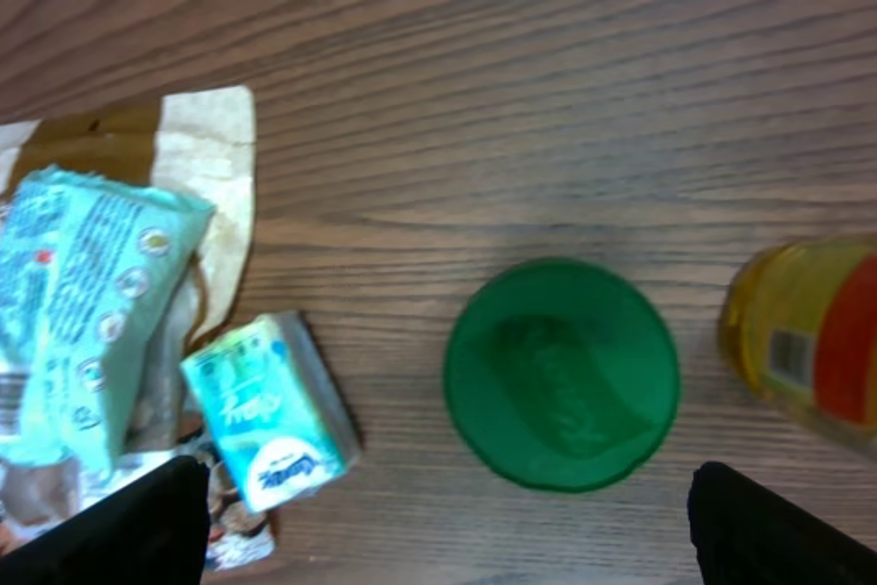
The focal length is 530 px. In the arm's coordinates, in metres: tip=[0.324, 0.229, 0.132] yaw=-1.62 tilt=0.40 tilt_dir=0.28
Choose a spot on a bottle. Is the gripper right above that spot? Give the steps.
Bottle: at (854, 321)
Spot straight below the gripper: (488, 409)
Error right in the picture: about 0.090 m
Error up in the picture: about 0.026 m
Picture right, in the arm's axes = (cos(yaw), sin(yaw)) = (cos(-1.62), sin(-1.62)) = (-0.049, -0.999)
Picture up, in the arm's axes = (-sin(yaw), cos(yaw)) = (0.999, -0.049)
Move = error right * picture right + error up * picture up = 0.090 * (-0.049, -0.999) + 0.026 * (0.999, -0.049) = (0.022, -0.091) m
Goal = tip + move = (0.324, 0.229) + (0.022, -0.091) = (0.346, 0.138) m
Length of the move = sqrt(0.022^2 + (-0.091)^2) = 0.094 m
Lined up (within 0.02 m)? 0.094 >= 0.02, so no
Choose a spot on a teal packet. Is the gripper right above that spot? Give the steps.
Teal packet: at (258, 376)
Spot straight below the gripper: (488, 409)
Error right in the picture: about -0.103 m
Error up in the picture: about -0.007 m (measured in the arm's xy plane; from this camera angle, the point appears above the landing spot)
Picture right, in the arm's axes = (cos(yaw), sin(yaw)) = (cos(-1.62), sin(-1.62)) = (-0.049, -0.999)
Picture up, in the arm's axes = (-sin(yaw), cos(yaw)) = (0.999, -0.049)
Move = error right * picture right + error up * picture up = -0.103 * (-0.049, -0.999) + (-0.007) * (0.999, -0.049) = (-0.002, 0.103) m
Goal = tip + move = (0.324, 0.229) + (-0.002, 0.103) = (0.322, 0.332) m
Length of the move = sqrt((-0.002)^2 + 0.103^2) = 0.103 m
Lined up (within 0.02 m)? 0.103 >= 0.02, so no
